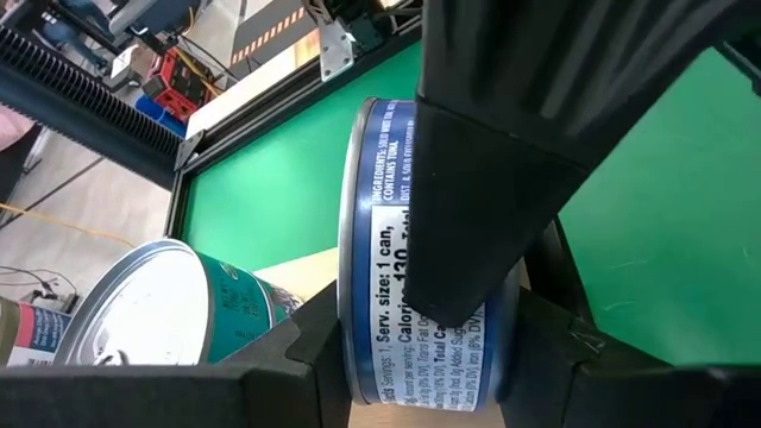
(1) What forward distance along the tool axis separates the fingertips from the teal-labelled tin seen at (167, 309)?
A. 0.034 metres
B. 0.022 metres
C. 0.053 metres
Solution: B. 0.022 metres
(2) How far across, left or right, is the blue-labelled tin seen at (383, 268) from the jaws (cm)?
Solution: Left by 1.0 centimetres
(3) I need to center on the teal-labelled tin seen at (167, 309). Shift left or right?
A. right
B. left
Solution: B. left
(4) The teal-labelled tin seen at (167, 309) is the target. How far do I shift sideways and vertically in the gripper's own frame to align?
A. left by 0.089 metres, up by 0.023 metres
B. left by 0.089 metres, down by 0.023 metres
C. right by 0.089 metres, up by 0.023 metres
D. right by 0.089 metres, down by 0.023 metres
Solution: B. left by 0.089 metres, down by 0.023 metres
